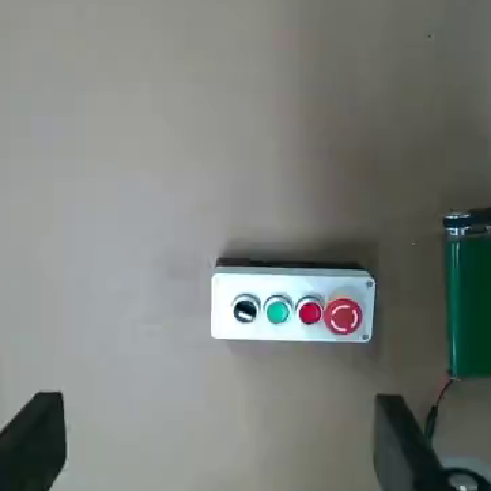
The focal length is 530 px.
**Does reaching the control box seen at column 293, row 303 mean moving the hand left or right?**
right

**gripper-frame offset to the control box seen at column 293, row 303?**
1.8 in to the right / 2.9 in down / 15.1 in forward

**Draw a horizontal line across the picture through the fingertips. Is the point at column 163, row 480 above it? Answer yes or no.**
no

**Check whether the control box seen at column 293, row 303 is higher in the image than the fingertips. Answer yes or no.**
yes

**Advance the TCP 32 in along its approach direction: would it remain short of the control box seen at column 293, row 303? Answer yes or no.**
no

